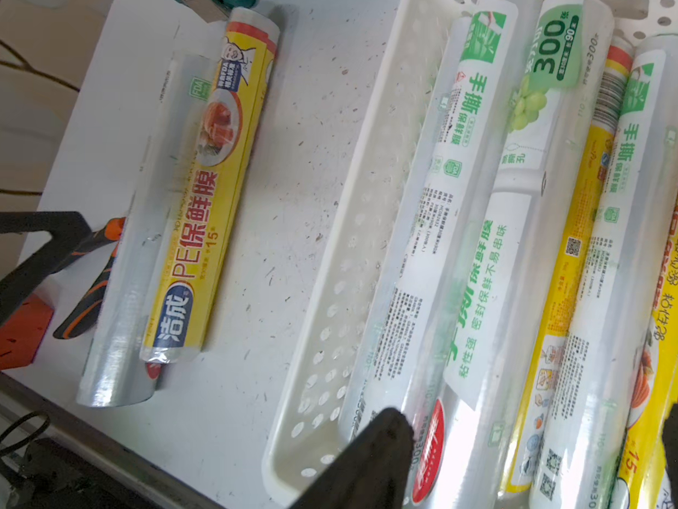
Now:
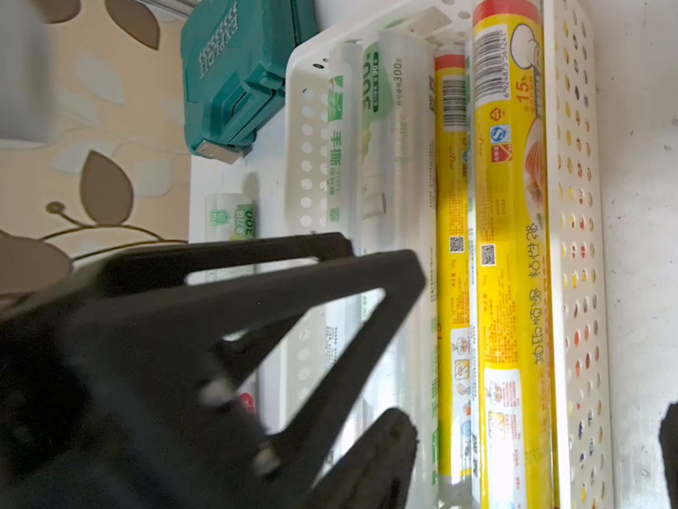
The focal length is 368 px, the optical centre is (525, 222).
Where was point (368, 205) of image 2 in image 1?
[521, 179]
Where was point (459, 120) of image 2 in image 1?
[609, 120]
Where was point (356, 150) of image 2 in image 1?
[507, 107]
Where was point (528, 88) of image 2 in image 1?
out of view
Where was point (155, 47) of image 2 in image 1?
out of view
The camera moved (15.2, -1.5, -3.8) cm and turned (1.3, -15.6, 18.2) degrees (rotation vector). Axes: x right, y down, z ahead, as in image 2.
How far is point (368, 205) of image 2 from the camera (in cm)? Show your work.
Same point in image 1: (521, 179)
Lens distortion: small
With the camera's turn undone = (521, 179) rotated by (-1.3, 15.6, -18.2) degrees = (609, 174)
Shift in x = 609 - 368 = 241 px
Pixels from centre = 609 - 525 = 84 px
Depth = (focal length * move right - pixels from centre * move ahead) / shift = (368 * 15.2 - 84 * (-3.8)) / 241 = (5593.6 - (-319.2)) / 241 = 5912.8 / 241 = 24.5 cm
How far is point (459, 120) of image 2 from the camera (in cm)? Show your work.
Same point in image 1: (609, 120)
Lens distortion: small, but non-square pixels can throw off triangulation
Estimated depth: about 27.4 cm
